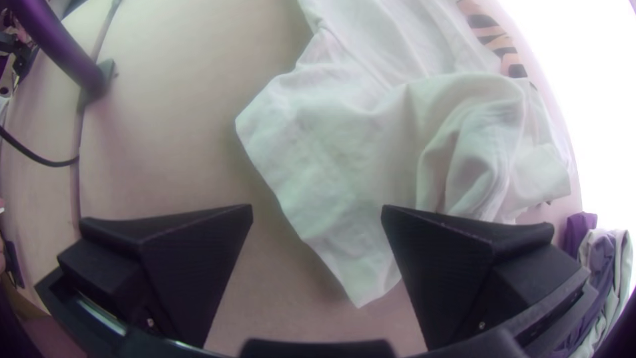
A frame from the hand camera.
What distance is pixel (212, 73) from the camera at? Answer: 154 mm
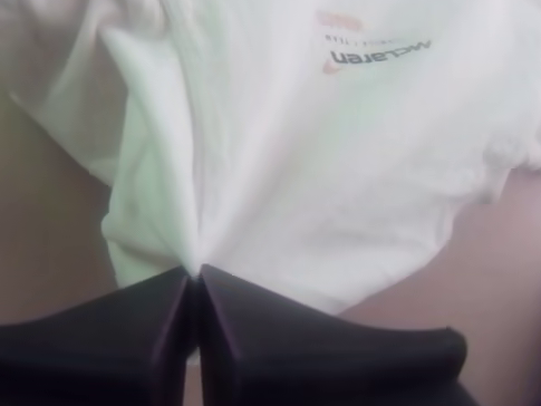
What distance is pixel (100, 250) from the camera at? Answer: 180 mm
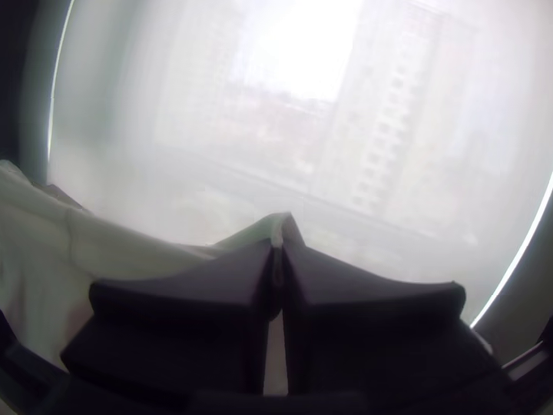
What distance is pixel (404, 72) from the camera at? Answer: 361 mm
